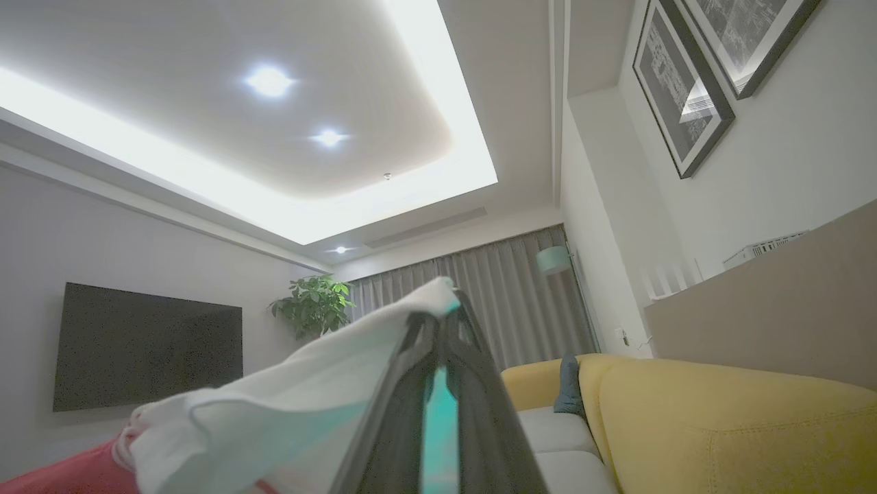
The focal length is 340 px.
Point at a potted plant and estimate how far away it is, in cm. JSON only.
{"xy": [312, 309], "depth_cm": 348.5}
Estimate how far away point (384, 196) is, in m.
3.297
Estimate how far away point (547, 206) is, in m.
3.776
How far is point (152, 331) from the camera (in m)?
2.245
